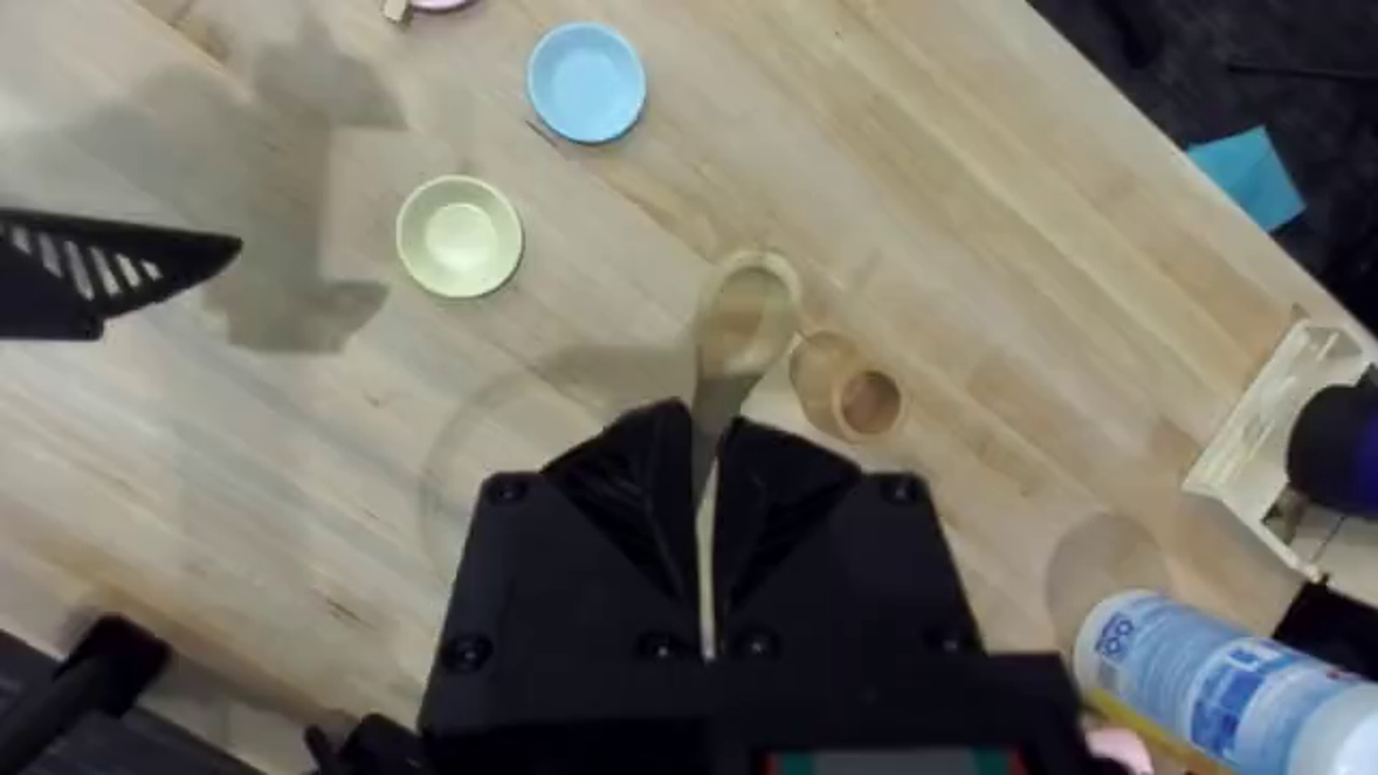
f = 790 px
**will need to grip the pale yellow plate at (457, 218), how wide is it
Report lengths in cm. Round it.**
8

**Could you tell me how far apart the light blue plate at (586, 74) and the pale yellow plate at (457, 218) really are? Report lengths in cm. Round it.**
13

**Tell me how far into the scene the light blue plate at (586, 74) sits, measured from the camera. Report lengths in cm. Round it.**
54

